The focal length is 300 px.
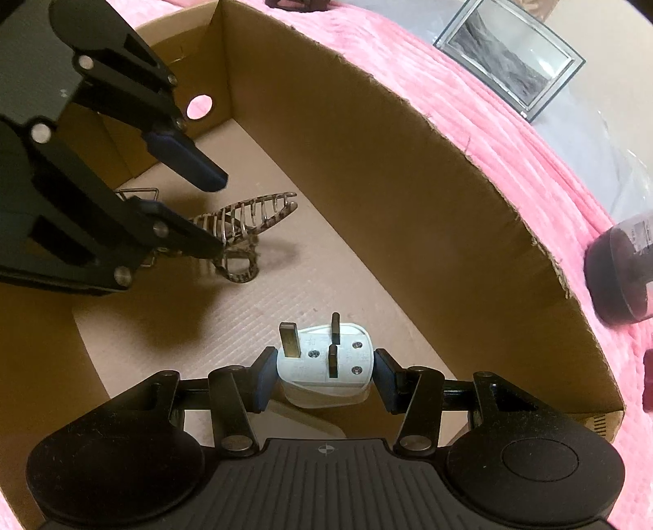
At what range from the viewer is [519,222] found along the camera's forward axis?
3.38 inches

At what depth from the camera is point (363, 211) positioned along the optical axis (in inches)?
6.51

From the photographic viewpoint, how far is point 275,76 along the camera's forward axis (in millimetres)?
143

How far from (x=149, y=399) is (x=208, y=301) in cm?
12.7

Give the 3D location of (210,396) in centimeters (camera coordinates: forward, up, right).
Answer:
(7.5, -3.2, -3.1)

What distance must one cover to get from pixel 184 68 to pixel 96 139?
8.2cm

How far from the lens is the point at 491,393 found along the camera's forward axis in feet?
0.232

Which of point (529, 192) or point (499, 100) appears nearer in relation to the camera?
point (529, 192)

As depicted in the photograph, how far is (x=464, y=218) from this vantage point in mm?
105

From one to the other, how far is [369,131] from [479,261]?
2.79 inches

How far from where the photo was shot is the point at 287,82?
0.138 meters

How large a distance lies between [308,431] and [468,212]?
15.3cm

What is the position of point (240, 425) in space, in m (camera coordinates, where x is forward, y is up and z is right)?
(0.063, -0.033, -0.019)

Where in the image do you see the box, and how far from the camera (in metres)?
(408,171), 0.116 metres

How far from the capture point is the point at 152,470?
43 millimetres

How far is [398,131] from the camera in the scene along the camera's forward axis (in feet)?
0.346

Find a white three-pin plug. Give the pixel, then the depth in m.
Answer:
(326, 362), 0.126 m

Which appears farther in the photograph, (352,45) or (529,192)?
(352,45)

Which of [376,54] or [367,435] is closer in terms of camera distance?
[367,435]
